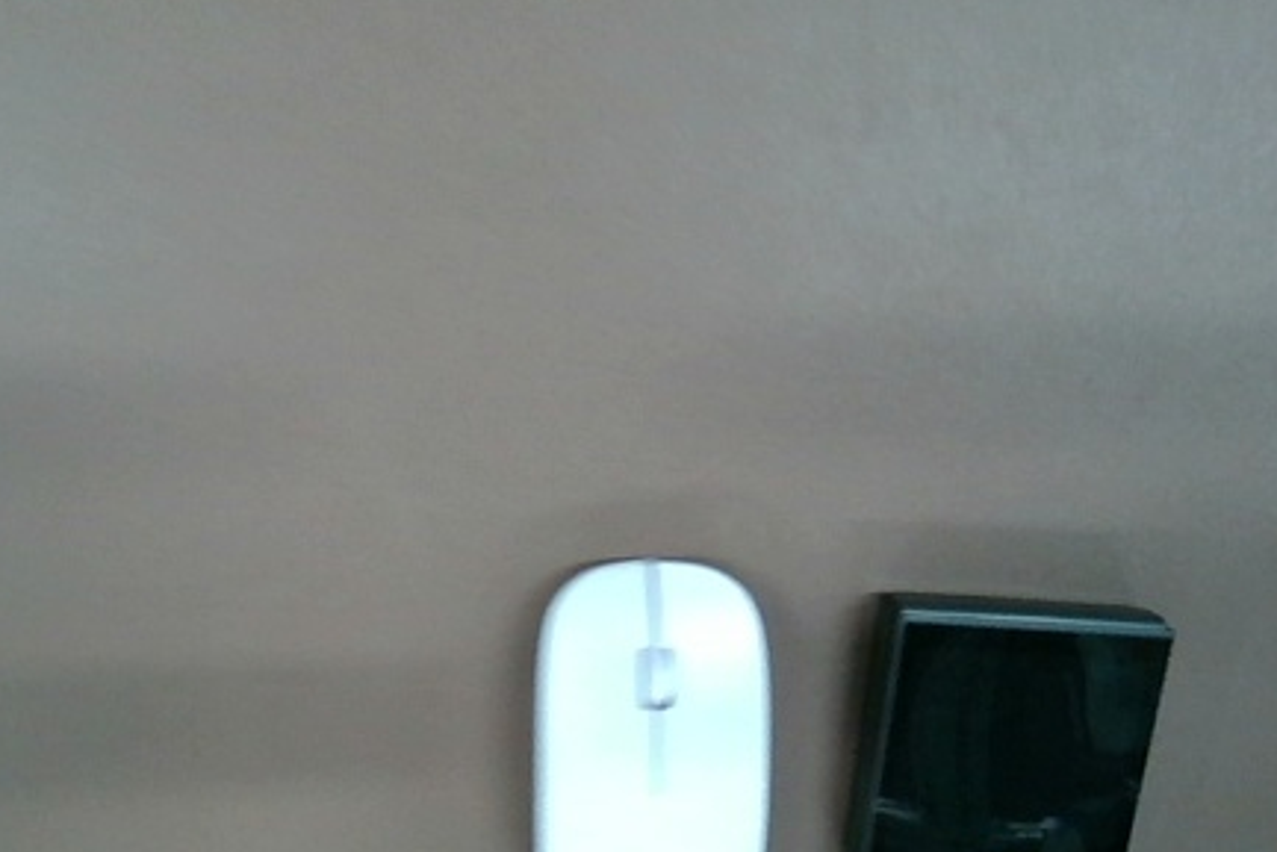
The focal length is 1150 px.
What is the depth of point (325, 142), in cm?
28.1
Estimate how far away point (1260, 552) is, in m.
0.30
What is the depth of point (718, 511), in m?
0.30
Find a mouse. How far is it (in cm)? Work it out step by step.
Location: (650, 779)
Endpoints: (535, 760), (768, 760)
Size in the image = 768 - 535 = 233 px
Real size ≈ 5.9 cm
Depth = focal length * real size / size in the image = 1150 * 5.9 / 233 = 29.1 cm
